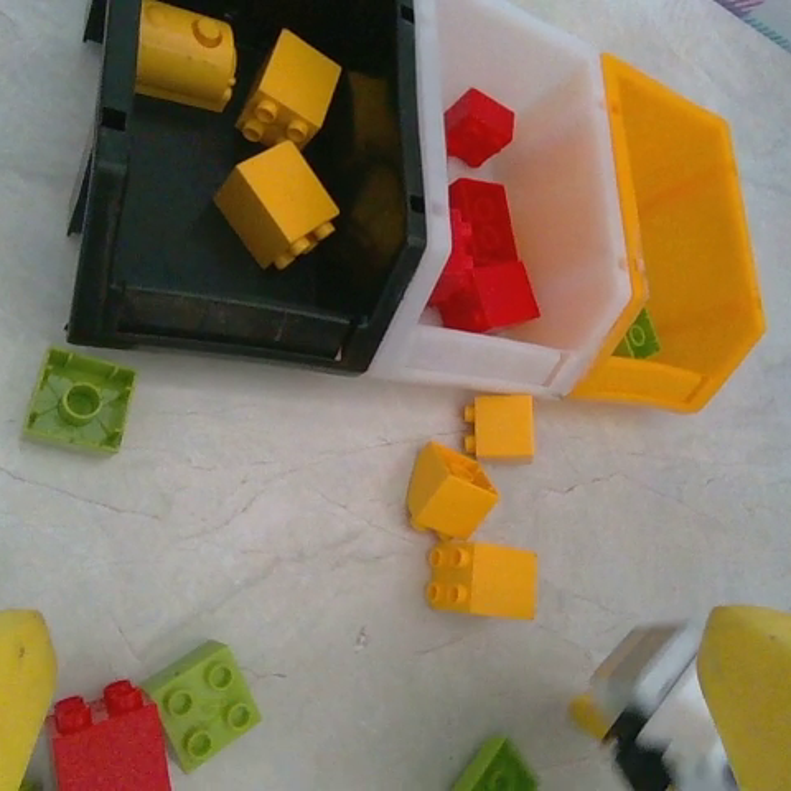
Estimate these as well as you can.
which direction should the gripper slide sideways so it gets farther from the green lego at pixel (79, 402)?
right
In the camera image, which side of the hand is the green brick at pixel (498, 767) on: right or left?
right
Relative to the black bin at pixel (154, 177), tell me if the green brick at pixel (498, 767) is right or left in the image.
right
In the camera image, is the black bin at pixel (154, 177) up or down from the green brick at pixel (498, 767)?
up
Tell me if the black bin at pixel (154, 177) is up or down from the green lego at pixel (79, 402) in this photo.
up
